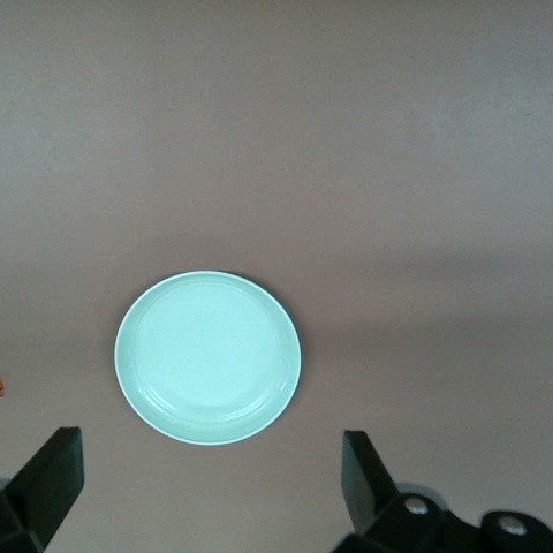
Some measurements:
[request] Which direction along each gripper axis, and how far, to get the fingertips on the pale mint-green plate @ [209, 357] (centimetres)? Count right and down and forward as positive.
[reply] -2.7, 6.6, 32.5
